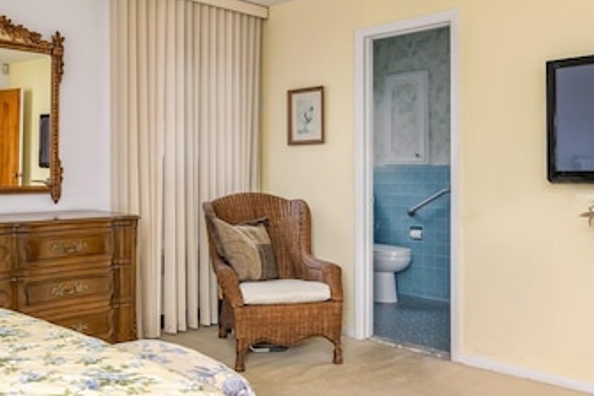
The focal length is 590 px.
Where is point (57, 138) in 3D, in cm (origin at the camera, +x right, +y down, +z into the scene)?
(-152, -37, 362)

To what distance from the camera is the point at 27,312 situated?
9.87 feet

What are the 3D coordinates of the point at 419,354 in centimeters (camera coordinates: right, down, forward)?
(76, 98, 390)

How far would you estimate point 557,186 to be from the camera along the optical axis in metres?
3.40

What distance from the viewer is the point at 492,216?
11.9 feet

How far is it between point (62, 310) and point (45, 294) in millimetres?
140

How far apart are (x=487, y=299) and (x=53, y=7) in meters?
3.21

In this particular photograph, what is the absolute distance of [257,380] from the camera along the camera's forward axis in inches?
128

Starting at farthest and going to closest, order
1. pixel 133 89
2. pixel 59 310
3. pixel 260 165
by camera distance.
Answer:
pixel 260 165
pixel 133 89
pixel 59 310

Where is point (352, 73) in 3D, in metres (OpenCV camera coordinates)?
(0.38, -0.88, 4.23)

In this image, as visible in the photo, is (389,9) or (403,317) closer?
(389,9)

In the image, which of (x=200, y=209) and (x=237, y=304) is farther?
(x=200, y=209)

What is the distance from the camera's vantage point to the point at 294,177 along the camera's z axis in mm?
4614

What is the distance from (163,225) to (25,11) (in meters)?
1.66

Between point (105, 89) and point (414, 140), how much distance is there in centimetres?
278

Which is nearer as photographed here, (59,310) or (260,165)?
(59,310)

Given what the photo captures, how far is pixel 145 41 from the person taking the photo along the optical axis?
394cm

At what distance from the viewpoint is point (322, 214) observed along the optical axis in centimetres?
445

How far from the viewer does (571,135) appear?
325 centimetres

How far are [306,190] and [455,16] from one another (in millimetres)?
1604

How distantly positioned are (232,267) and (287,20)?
2.06 m

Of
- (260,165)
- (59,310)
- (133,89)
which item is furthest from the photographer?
(260,165)

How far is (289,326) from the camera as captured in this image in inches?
138
